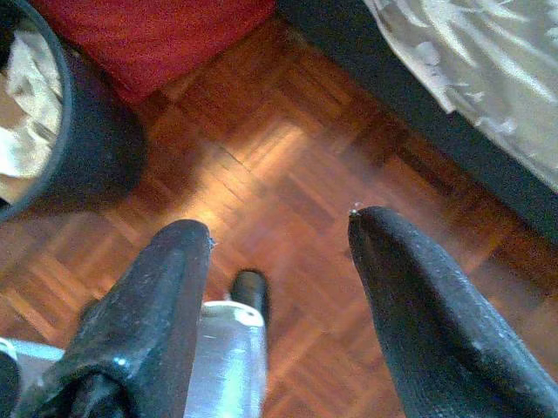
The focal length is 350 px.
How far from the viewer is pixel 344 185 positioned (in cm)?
62.9

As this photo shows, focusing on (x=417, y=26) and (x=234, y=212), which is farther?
(x=234, y=212)

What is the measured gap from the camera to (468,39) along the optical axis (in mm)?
347

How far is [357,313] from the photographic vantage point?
623 mm

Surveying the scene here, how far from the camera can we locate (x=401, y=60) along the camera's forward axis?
453mm

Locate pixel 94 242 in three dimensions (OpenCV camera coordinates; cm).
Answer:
(-33.7, 6.7, 65.2)

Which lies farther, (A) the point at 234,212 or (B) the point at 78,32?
(A) the point at 234,212

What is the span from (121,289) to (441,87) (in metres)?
0.471

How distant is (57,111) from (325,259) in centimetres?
47.9

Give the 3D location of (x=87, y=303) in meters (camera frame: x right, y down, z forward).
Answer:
(-0.352, 0.181, 0.656)

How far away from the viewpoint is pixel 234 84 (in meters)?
0.631

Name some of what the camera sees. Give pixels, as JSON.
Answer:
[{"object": "bin", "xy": [53, 130]}]

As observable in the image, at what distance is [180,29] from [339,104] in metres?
0.289

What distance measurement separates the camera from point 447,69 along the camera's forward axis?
1.321 feet

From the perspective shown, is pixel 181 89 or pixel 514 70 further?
pixel 181 89

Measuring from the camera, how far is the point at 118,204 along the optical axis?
65.4 centimetres

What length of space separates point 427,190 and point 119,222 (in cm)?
56.8

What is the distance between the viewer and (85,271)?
0.652m
